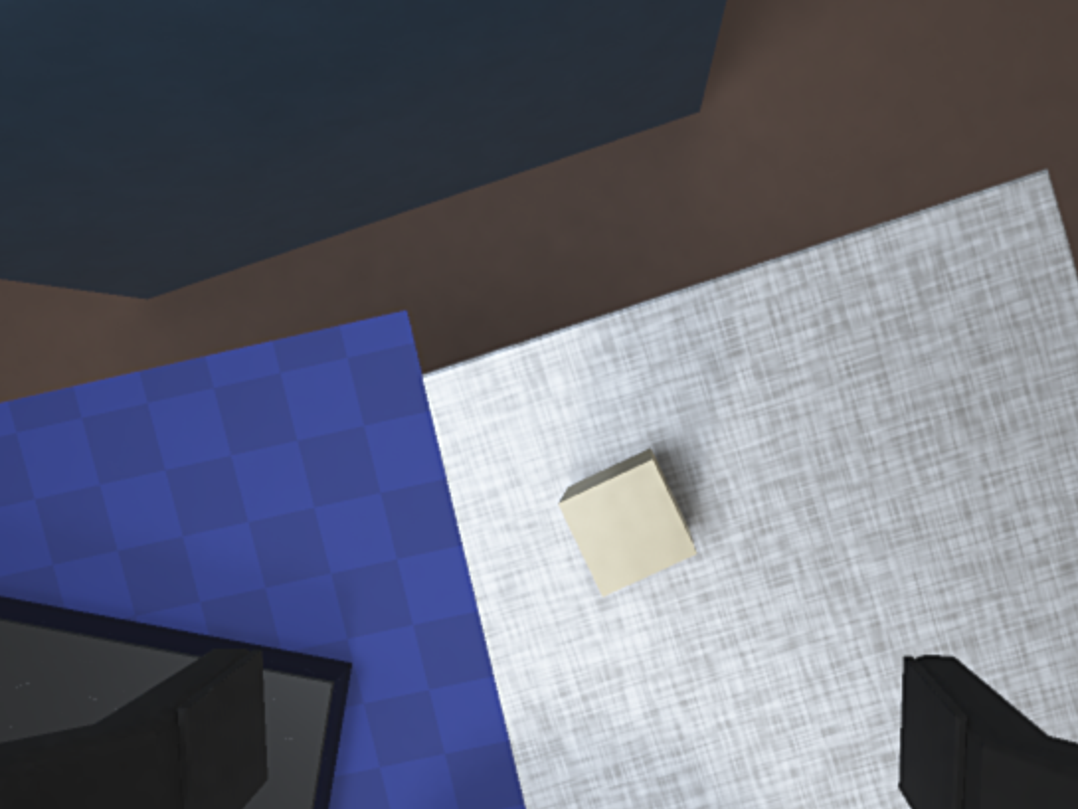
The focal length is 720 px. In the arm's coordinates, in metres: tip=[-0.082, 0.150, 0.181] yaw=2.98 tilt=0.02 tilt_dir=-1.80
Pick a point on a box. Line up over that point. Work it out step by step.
Box: at (127, 657)
Going straight down, the gripper lands at: (615, 507)
Gap right in the picture ≈ -0.231 m
Gap up in the picture ≈ -0.076 m
Picture right, in the arm's axes = (cos(yaw), sin(yaw)) = (cos(2.98), sin(2.98)) = (-0.987, 0.161)
Picture up, in the arm's axes = (-sin(yaw), cos(yaw)) = (-0.161, -0.987)
Move = gap right * picture right + gap up * picture up = -0.231 * (-0.987, 0.161) + (-0.076) * (-0.161, -0.987) = (0.240, 0.038) m
Goal = tip + move = (-0.082, 0.150) + (0.240, 0.038) = (0.158, 0.188) m
Length of the move = sqrt(0.240^2 + 0.038^2) = 0.243 m
Lined up before the move (within 0.02 m)? 0.243 >= 0.02, so no
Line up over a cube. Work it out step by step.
Cube: at (626, 523)
Going straight down, the gripper lands at: (615, 507)
Gap right in the picture ≈ 0.005 m
Gap up in the picture ≈ -0.007 m
Picture right, in the arm's axes = (cos(yaw), sin(yaw)) = (cos(2.98), sin(2.98)) = (-0.987, 0.161)
Picture up, in the arm's axes = (-sin(yaw), cos(yaw)) = (-0.161, -0.987)
Move = gap right * picture right + gap up * picture up = 0.005 * (-0.987, 0.161) + (-0.007) * (-0.161, -0.987) = (-0.004, 0.008) m
Goal = tip + move = (-0.082, 0.150) + (-0.004, 0.008) = (-0.086, 0.158) m
Length of the move = sqrt((-0.004)^2 + 0.008^2) = 0.009 m
Lined up before the move (within 0.02 m)? 0.009 < 0.02, so yes
